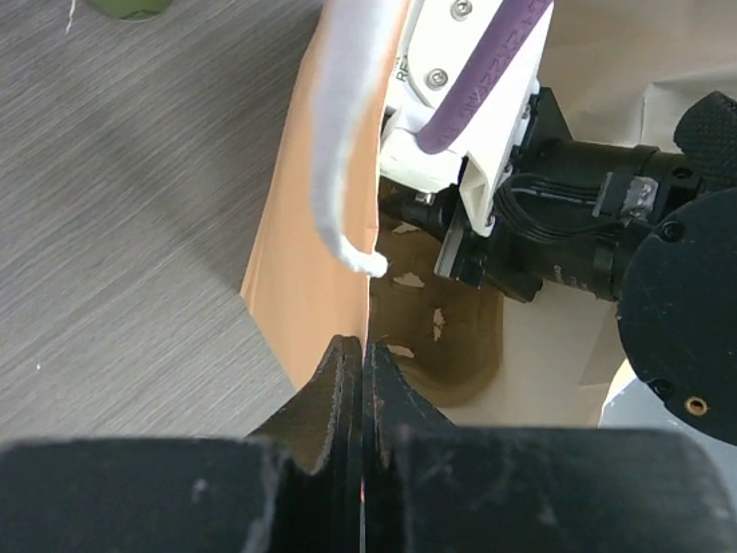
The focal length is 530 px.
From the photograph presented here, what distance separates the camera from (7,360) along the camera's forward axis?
332 millimetres

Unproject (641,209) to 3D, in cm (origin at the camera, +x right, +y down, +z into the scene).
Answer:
(8.8, -2.2, 16.9)

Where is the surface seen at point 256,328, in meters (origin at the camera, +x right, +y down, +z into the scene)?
(-0.081, 0.038, 0.381)

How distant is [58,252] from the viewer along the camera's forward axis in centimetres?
33.1

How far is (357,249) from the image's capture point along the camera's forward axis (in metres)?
0.134

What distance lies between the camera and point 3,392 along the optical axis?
334 mm

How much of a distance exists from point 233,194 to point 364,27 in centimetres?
24.6

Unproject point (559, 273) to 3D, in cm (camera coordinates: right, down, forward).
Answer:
(7.2, -0.1, 19.8)

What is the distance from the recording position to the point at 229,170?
356 mm

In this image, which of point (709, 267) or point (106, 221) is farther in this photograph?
point (106, 221)

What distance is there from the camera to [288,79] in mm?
358

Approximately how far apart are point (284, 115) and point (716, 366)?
1.011ft

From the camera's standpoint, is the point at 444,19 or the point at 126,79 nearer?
the point at 444,19

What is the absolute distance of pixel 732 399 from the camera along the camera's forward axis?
116 millimetres

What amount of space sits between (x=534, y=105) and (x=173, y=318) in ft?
0.898

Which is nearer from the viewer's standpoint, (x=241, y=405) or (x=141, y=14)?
(x=141, y=14)

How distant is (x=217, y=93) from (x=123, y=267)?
13.0cm

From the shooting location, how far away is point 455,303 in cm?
33.4

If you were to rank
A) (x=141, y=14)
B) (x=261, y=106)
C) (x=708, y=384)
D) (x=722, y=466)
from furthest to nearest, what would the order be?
(x=722, y=466)
(x=261, y=106)
(x=141, y=14)
(x=708, y=384)

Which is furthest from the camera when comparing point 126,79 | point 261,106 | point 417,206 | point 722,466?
point 722,466

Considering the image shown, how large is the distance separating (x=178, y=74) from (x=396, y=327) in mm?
216

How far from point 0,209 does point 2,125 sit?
0.163 ft

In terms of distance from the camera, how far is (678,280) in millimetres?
125
